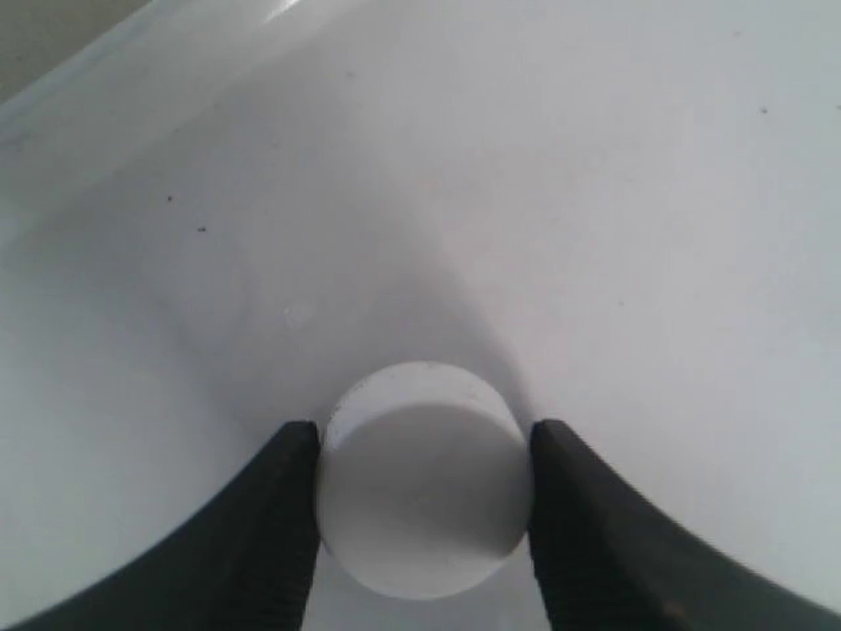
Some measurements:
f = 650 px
Verify: TCP axis passes within 0.04 metres of the white tray at x=591, y=197.
No.
Please estimate the fingertips' distance from the bottle cap at x=423, y=493.
Approx. 0.007 metres.
How far forward of the tool tip is the white tray at x=591, y=197, along the tool axis?
Approx. 0.031 metres.
